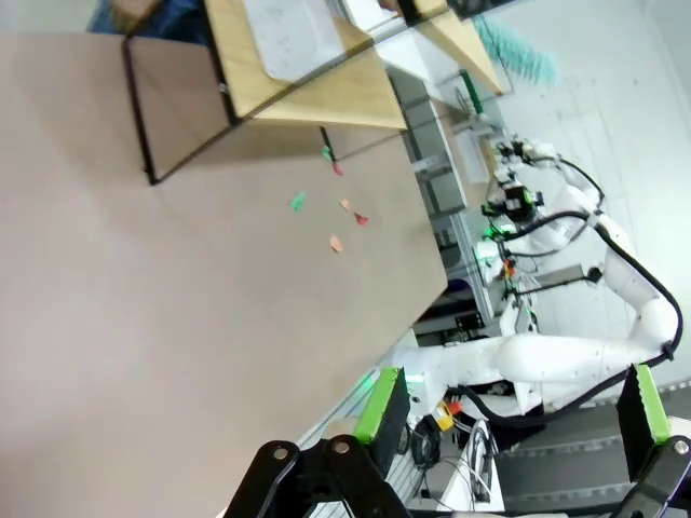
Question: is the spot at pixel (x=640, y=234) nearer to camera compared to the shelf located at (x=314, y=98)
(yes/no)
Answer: no

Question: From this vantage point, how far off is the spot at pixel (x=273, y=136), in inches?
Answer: 24.9in

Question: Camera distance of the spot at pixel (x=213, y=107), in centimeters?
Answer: 51.1cm

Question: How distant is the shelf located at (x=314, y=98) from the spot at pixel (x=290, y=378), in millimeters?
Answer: 383mm

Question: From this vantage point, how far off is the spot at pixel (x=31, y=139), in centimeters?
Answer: 29.1cm

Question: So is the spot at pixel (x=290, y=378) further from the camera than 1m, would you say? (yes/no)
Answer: no

